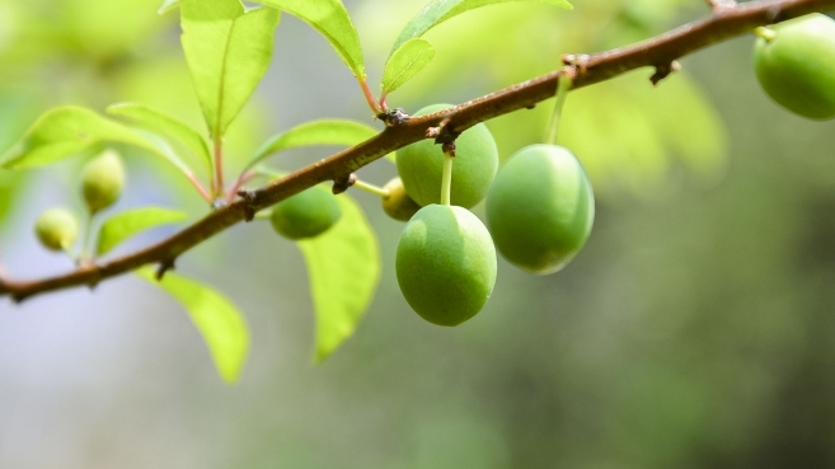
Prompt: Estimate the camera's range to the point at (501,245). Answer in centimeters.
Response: The depth is 23 cm.

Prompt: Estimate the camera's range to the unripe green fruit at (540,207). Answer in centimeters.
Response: The depth is 23 cm.

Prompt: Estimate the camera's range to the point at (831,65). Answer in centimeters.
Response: The depth is 23 cm.

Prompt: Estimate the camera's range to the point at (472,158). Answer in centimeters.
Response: The depth is 25 cm.

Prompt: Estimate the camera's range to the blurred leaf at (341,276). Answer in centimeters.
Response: The depth is 30 cm.

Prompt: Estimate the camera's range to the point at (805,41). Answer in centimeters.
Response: The depth is 23 cm.

